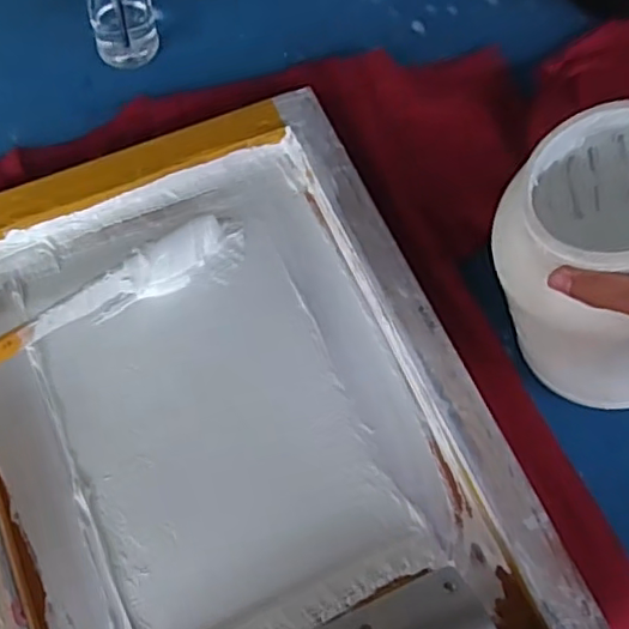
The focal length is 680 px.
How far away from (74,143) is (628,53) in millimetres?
593

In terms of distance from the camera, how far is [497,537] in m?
0.575

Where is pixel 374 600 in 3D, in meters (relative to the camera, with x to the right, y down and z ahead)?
(0.047, 0.230, 0.527)

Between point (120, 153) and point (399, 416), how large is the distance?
0.374m

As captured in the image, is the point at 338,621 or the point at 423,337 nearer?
the point at 338,621

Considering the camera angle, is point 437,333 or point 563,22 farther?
point 563,22

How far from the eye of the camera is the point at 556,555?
550 millimetres

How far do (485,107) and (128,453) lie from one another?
0.509 m

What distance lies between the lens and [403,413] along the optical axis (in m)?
0.622

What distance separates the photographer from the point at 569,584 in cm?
54.1

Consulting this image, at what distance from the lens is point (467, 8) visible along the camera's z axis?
84.4 centimetres

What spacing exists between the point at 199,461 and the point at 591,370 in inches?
12.79

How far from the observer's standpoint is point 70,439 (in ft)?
1.917

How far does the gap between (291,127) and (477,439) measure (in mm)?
358

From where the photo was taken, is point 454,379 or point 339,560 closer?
point 339,560

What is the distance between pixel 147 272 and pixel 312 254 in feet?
0.535

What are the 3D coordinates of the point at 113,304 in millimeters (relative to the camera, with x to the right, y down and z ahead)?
(-194, -8, 637)

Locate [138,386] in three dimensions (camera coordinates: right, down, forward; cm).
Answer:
(-16.4, 6.8, 61.2)

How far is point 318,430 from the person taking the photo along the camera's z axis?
603 mm

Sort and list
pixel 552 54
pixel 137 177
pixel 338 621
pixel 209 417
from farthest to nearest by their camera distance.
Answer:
pixel 552 54 → pixel 137 177 → pixel 209 417 → pixel 338 621

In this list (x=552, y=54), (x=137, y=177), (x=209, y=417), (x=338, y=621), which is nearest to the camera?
(x=338, y=621)

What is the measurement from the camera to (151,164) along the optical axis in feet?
2.268

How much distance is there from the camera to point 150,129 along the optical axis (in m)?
0.703
